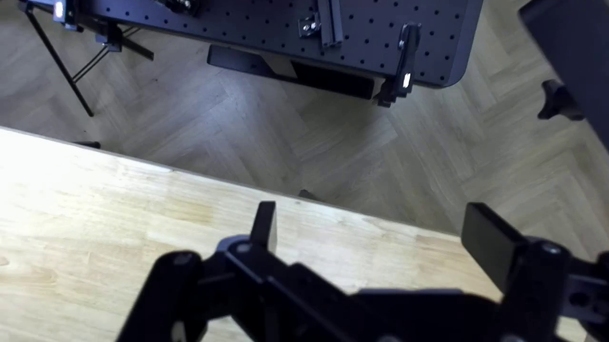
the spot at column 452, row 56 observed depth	54 centimeters
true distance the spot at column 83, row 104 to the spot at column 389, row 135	111 centimeters
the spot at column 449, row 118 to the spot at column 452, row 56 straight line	78 centimeters
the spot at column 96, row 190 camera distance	64 centimeters
